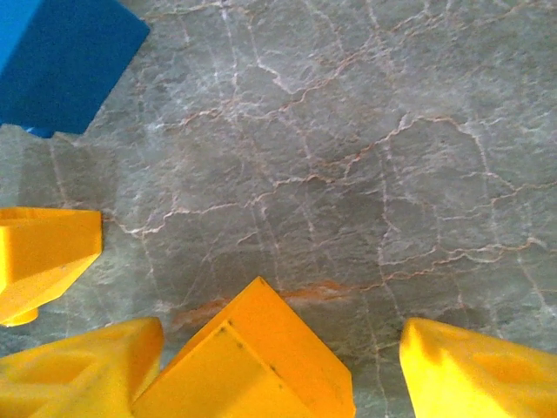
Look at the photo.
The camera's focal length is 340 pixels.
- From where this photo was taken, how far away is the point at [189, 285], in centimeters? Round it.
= 10
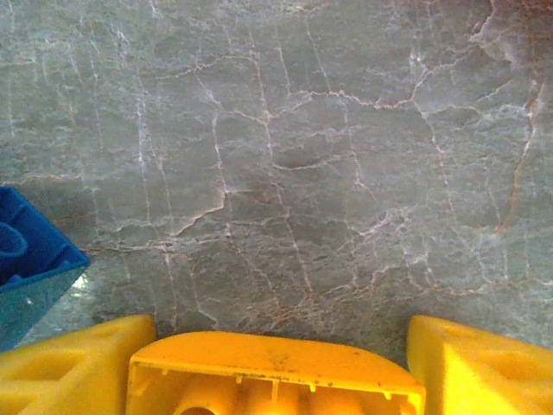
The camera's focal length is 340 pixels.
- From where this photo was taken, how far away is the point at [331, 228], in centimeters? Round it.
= 9
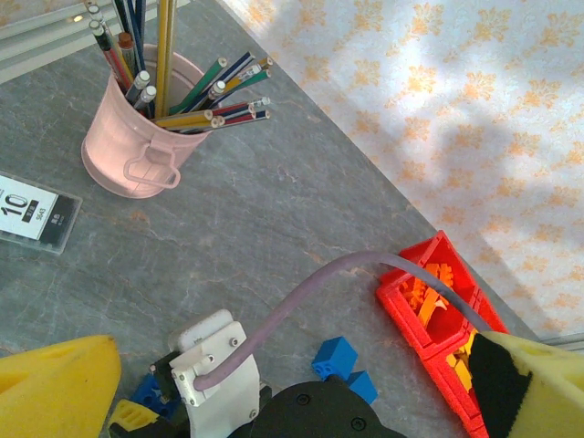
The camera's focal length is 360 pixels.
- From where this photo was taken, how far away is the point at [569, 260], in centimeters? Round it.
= 77
